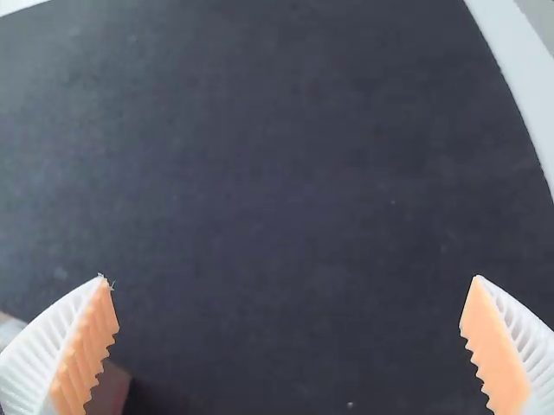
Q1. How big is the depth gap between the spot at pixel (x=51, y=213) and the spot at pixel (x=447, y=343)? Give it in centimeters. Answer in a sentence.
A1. Relative to the camera, the spot at pixel (x=51, y=213) is deeper than the spot at pixel (x=447, y=343) by 9.9 cm.

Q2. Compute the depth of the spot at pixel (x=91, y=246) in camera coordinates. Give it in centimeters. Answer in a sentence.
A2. The spot at pixel (x=91, y=246) lies at roughly 45.2 cm from the camera.

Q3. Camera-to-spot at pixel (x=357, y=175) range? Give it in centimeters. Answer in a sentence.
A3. From the lens, the spot at pixel (x=357, y=175) is about 48.0 cm away.

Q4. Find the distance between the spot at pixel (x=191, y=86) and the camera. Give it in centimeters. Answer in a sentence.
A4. In camera coordinates, the spot at pixel (x=191, y=86) has a depth of 57.1 cm.

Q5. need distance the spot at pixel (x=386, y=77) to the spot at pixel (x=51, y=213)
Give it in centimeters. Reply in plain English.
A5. Straight-line distance, the spot at pixel (x=386, y=77) to the spot at pixel (x=51, y=213): 43.2 cm.

